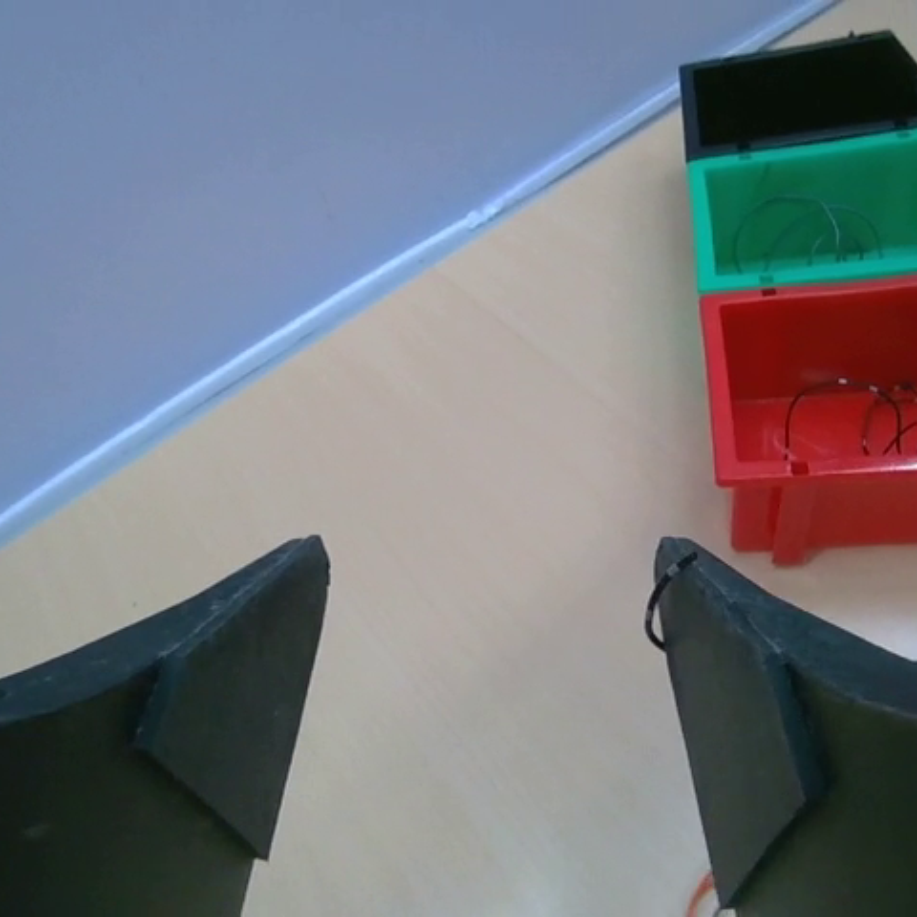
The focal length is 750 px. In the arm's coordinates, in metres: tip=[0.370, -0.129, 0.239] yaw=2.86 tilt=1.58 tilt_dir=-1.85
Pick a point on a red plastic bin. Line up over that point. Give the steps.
Red plastic bin: at (843, 488)
Going straight down, the gripper lands at: (623, 832)
Offset right in the picture: about 0.113 m
Offset up in the picture: about 0.116 m
Picture right, in the arm's axes = (cos(yaw), sin(yaw)) = (cos(2.86), sin(2.86)) = (-0.961, 0.278)
Picture up, in the arm's axes = (-sin(yaw), cos(yaw)) = (-0.278, -0.961)
Move = offset right * picture right + offset up * picture up = 0.113 * (-0.961, 0.278) + 0.116 * (-0.278, -0.961) = (-0.141, -0.080) m
New position = tip + move = (0.370, -0.129) + (-0.141, -0.080) = (0.229, -0.209) m
Distance to move = sqrt((-0.141)^2 + (-0.080)^2) = 0.162 m
Already lined up (within 0.02 m)? 0.162 >= 0.02, so no
